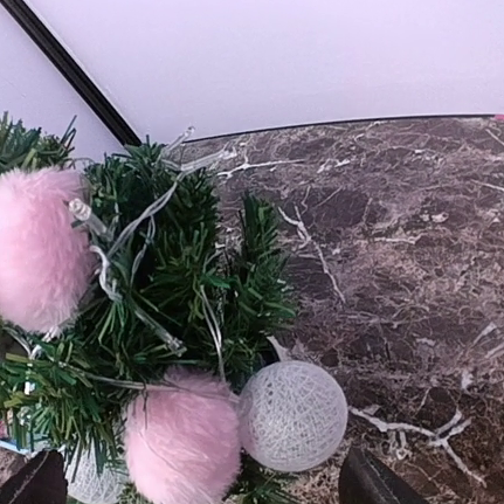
From the fingertips, the distance to the fluffy pink pompom near (183, 447) comes to 2 inches.
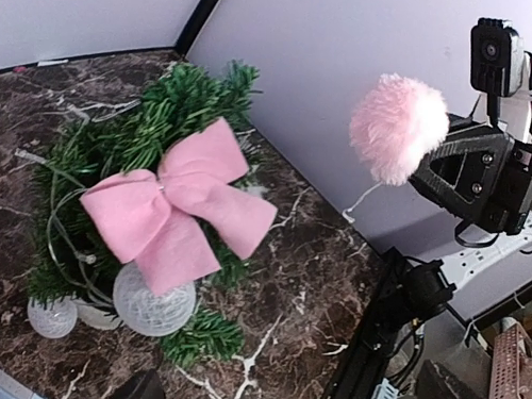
From the fingertips, the distance to the pompom comes to 5 inches.
